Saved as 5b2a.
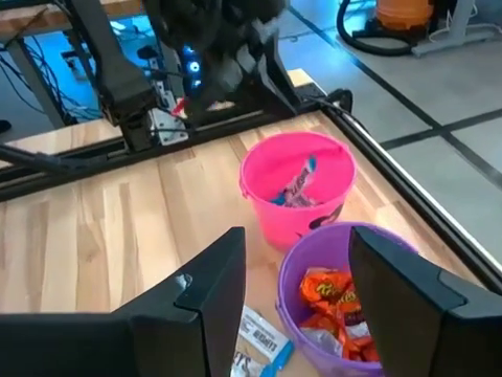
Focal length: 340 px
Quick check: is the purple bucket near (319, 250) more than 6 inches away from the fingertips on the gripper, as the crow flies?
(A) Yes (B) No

(A) Yes

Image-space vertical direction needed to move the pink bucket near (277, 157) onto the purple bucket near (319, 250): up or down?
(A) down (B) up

(A) down

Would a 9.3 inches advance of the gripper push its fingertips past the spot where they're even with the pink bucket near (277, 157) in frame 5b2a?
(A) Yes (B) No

(B) No

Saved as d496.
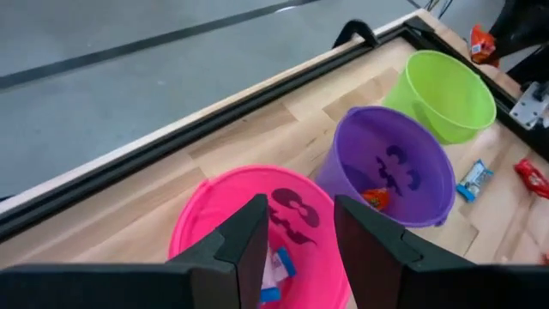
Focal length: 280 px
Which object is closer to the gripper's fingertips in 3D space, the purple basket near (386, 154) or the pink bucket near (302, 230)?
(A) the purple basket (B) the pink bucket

(B) the pink bucket

